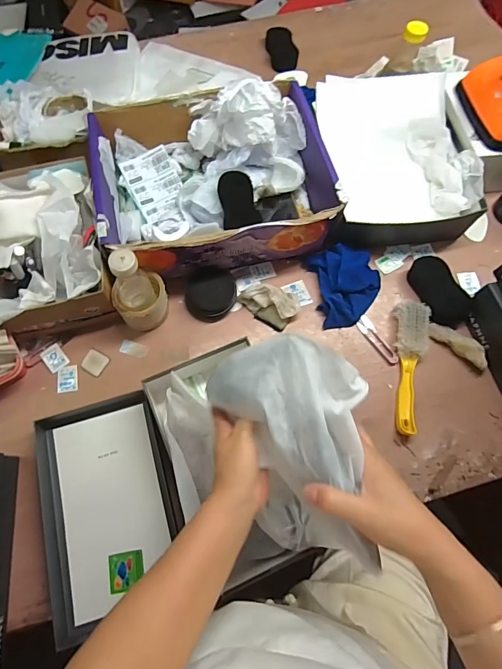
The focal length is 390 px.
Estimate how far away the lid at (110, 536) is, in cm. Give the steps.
Edges: (57, 414), (80, 645)
Actual size parallel to the image plane ≈ 35.6 cm
Size in pixels = sqrt((80 - 57)^2 + (645 - 414)^2) = 232 px
Depth = focal length * actual size / size in pixels = 390 * 35.6 / 232 = 59.8 cm
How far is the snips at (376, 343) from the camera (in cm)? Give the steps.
Edges: (359, 318), (395, 365)
Actual size parallel to the image plane ≈ 10.4 cm
Size in pixels = sqrt((395 - 359)^2 + (365 - 318)^2) = 59 px
Depth = focal length * actual size / size in pixels = 390 * 10.4 / 59 = 68.7 cm
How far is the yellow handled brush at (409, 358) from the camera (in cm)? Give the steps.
Edges: (410, 300), (409, 437)
Actual size parallel to the image plane ≈ 23.0 cm
Size in pixels = sqrt((410 - 409)^2 + (437 - 300)^2) = 137 px
Depth = focal length * actual size / size in pixels = 390 * 23.0 / 137 = 65.5 cm
